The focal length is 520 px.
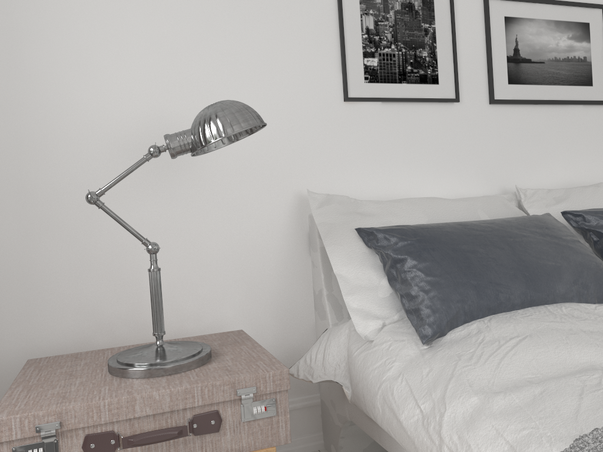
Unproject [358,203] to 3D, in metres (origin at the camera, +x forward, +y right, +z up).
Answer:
(1.91, 0.21, 0.08)

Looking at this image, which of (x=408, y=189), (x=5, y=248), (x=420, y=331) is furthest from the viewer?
(x=408, y=189)

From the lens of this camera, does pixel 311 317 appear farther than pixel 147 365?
Yes

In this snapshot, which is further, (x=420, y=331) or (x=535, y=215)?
(x=535, y=215)

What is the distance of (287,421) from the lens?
50.2 inches

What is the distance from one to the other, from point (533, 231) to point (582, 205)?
0.55m

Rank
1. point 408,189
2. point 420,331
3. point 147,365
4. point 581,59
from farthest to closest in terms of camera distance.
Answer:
point 581,59, point 408,189, point 420,331, point 147,365

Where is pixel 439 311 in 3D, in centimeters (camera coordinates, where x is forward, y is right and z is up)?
(145, 38, -24)

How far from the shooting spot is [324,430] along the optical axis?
2.03 meters

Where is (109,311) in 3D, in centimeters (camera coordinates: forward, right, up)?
(181, -66, -30)

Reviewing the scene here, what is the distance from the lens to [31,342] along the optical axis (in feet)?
5.67

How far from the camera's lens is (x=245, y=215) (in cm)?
197

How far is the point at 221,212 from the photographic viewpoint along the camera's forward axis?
6.35ft

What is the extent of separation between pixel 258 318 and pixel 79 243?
691mm

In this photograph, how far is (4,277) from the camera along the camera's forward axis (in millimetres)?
1702

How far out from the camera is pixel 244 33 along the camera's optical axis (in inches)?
77.4

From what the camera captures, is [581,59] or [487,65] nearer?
[487,65]

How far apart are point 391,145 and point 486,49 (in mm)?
657

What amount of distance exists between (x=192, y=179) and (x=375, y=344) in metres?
0.88

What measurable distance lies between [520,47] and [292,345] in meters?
1.68

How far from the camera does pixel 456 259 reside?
1570 mm

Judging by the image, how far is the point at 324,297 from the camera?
76.0 inches

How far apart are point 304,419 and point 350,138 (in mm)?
1128
